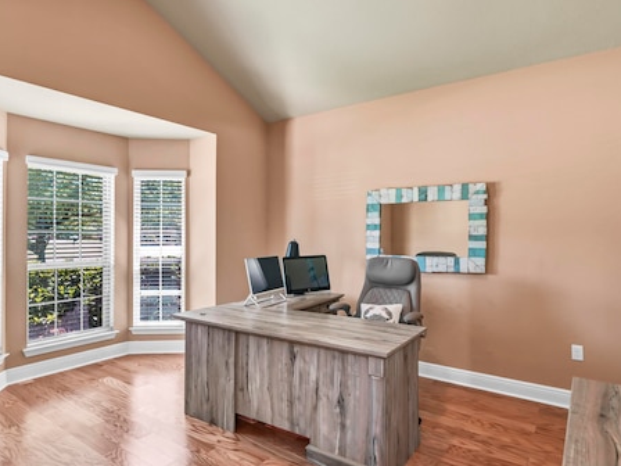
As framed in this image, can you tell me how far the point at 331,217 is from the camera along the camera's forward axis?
4.47 meters

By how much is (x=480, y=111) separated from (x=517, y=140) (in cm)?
40

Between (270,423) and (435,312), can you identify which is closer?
(270,423)

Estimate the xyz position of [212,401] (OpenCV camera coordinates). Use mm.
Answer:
(-683, 1164, 2765)

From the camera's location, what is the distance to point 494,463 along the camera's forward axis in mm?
2503

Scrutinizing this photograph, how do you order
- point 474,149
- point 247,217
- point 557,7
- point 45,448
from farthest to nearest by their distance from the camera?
point 247,217
point 474,149
point 557,7
point 45,448

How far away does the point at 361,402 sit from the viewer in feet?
7.27

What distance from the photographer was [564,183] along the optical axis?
3379 millimetres

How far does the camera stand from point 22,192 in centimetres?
338

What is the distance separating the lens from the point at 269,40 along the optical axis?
3634 mm

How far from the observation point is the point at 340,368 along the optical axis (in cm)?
229

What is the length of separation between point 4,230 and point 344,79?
3.36m

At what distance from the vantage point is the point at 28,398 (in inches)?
119

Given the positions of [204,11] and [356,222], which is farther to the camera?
[356,222]

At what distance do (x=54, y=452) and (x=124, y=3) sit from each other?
3398mm

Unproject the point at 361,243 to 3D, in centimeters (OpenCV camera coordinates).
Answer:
(50, 11, 429)

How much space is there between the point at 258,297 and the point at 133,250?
74.4 inches

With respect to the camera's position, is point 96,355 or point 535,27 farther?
point 96,355

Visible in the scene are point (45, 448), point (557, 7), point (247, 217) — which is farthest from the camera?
point (247, 217)

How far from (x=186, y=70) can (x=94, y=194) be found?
1.58 meters

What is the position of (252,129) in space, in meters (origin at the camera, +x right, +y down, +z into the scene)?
(-0.68, -1.20, 4.67)

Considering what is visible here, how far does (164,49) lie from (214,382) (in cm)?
293

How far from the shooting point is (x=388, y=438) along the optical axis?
2193mm
